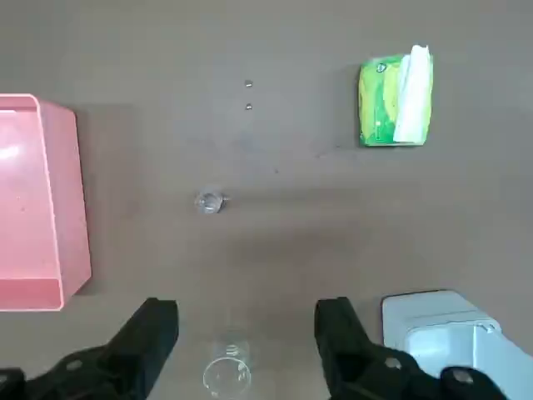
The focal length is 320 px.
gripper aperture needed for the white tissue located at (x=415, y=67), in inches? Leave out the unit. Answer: 1.6
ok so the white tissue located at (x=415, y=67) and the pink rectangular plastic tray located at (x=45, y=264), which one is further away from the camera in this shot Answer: pink rectangular plastic tray
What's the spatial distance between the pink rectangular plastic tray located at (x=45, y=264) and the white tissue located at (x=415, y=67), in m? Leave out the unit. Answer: 0.693
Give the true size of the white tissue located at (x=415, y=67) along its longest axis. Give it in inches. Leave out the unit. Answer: 5.2
